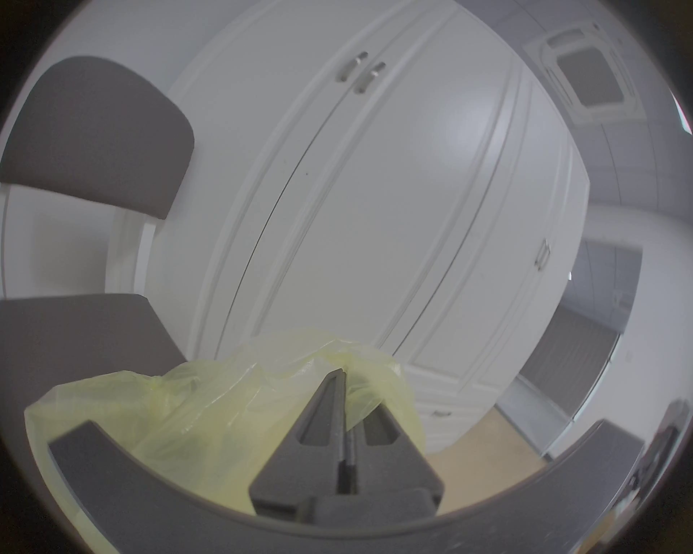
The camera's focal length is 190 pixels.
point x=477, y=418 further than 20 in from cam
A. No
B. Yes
B
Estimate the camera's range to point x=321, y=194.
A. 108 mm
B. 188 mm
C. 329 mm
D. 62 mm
C
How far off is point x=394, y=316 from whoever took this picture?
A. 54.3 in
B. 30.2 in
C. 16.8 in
C
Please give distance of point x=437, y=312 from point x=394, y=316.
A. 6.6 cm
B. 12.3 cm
B
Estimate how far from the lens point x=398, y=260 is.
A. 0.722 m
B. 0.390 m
B
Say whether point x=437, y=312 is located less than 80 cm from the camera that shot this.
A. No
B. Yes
B
